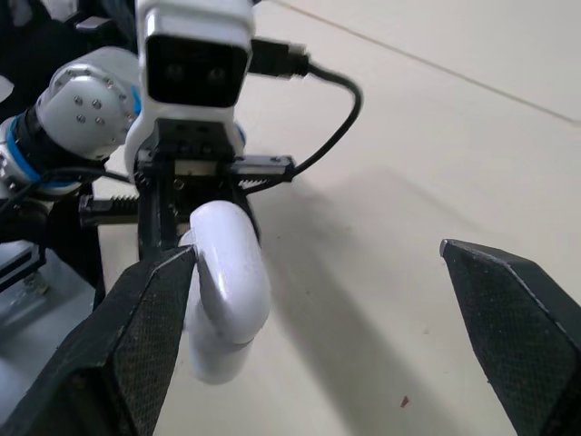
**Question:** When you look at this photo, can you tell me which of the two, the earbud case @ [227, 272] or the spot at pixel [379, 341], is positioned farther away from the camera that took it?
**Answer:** spot at pixel [379, 341]

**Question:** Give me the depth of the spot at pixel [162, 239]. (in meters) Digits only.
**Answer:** 0.147

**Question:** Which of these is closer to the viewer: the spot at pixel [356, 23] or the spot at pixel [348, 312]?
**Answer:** spot at pixel [348, 312]

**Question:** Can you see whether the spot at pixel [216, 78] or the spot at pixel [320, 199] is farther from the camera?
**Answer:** spot at pixel [320, 199]

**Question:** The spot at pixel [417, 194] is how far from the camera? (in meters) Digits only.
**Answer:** 0.284

